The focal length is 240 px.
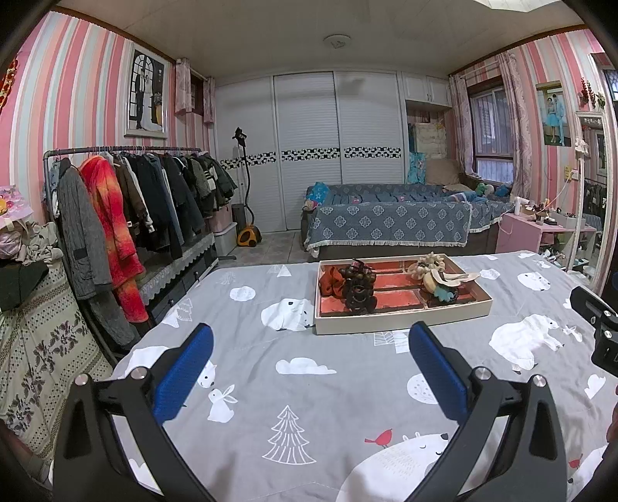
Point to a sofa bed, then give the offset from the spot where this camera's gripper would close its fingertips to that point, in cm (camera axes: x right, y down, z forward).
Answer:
[390,224], offset (59.4, -24.7, 154.3)

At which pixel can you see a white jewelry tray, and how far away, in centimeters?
[402, 319], 35.8 centimeters

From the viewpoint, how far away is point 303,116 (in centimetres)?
320.1

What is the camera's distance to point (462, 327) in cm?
33.9

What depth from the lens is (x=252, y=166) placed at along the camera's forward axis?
11.440ft

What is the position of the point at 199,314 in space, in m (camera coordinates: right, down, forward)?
(-0.225, 0.124, 0.436)

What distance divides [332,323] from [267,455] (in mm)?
228

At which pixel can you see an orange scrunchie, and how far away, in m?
(331, 280), 0.481 m

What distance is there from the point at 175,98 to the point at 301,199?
2.401 metres

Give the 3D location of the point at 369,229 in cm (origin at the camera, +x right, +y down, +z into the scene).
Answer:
(43.2, -17.6, 168.6)

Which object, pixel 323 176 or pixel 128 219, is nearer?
pixel 128 219

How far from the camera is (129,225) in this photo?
110.6cm

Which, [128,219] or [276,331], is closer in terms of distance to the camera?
[276,331]

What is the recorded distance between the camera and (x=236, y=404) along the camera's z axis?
248mm

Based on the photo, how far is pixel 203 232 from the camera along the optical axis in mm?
2528

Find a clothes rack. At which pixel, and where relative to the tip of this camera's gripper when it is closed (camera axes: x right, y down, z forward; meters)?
(128, 201), offset (-1.073, -0.342, 0.950)

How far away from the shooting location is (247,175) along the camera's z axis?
11.077 ft

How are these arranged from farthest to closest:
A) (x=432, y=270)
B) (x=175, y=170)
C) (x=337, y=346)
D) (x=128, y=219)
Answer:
(x=175, y=170), (x=128, y=219), (x=432, y=270), (x=337, y=346)

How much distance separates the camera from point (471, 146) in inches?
107.90

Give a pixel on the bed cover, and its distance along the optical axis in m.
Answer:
(309,406), 0.247 m

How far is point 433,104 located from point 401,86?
0.609 metres

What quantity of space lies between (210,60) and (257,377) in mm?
3649
